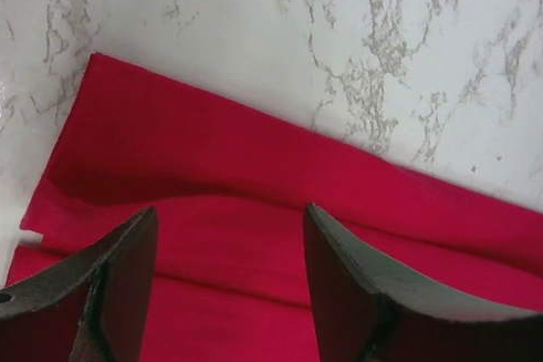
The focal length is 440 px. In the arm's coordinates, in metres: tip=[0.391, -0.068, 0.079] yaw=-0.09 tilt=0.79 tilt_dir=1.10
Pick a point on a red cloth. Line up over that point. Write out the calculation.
Red cloth: at (230, 175)
Spot straight below the gripper: (184, 184)
Gap right in the image ≈ 0.023 m
Gap up in the image ≈ 0.003 m
Image right, in the arm's axes = (cos(yaw), sin(yaw)) = (cos(-0.09), sin(-0.09)) = (0.996, -0.090)
Image up, in the arm's axes = (-sin(yaw), cos(yaw)) = (0.090, 0.996)
Move = gap right × image right + gap up × image up = 0.023 × (0.996, -0.090) + 0.003 × (0.090, 0.996) = (0.023, 0.001) m
Target = tip + move = (0.391, -0.068) + (0.023, 0.001) = (0.414, -0.067) m
Distance to move = √(0.023² + 0.001²) = 0.023 m
Lined up already (within 0.02 m)? 0.023 ≥ 0.02, so no
